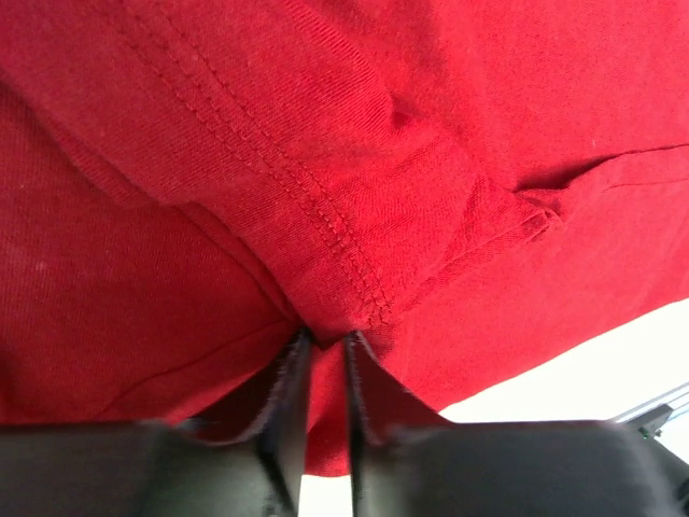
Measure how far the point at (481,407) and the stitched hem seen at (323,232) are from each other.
Approximately 7.5 inches.
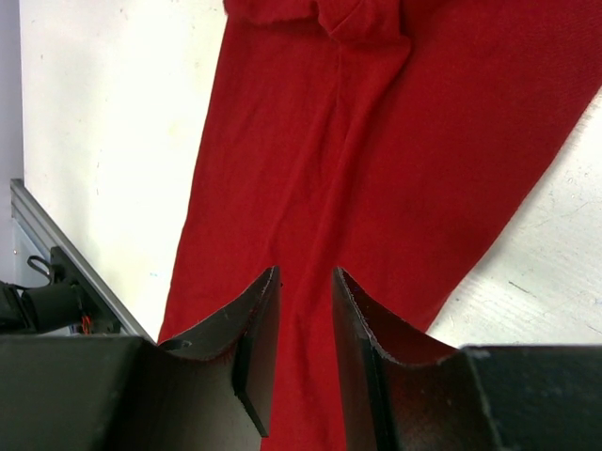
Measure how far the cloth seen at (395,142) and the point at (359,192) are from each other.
Approximately 1.4 inches.
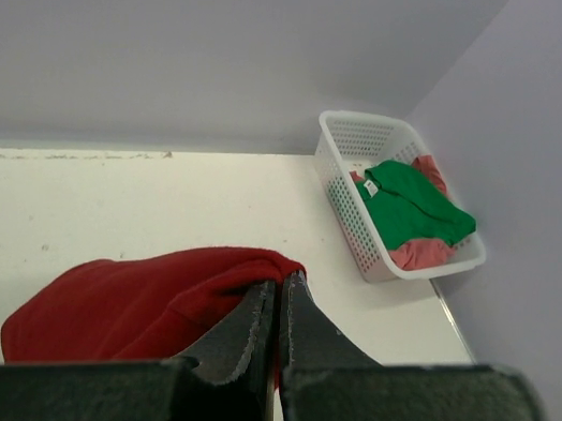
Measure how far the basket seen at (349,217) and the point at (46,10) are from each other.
Approximately 20.2 inches.
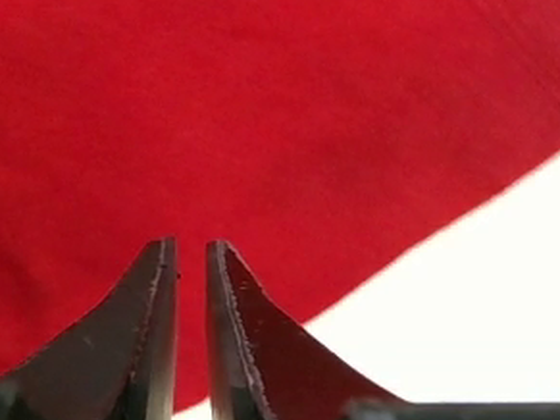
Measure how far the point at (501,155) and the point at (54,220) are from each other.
Approximately 4.8 inches.
